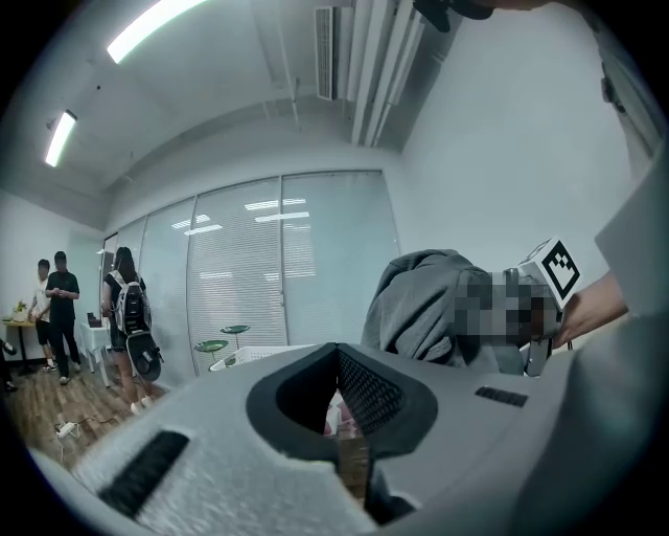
pixel (327, 221) distance from viewpoint ... 1.44 metres
distance between pixel (374, 381) and pixel (214, 197) ... 2.13 metres
Euclidean pixel (211, 311)–pixel (279, 195) ... 1.34 metres
extra depth of pixel (214, 197) over pixel (374, 381) ... 1.38 metres
viewer distance to pixel (203, 331) ... 1.25 metres
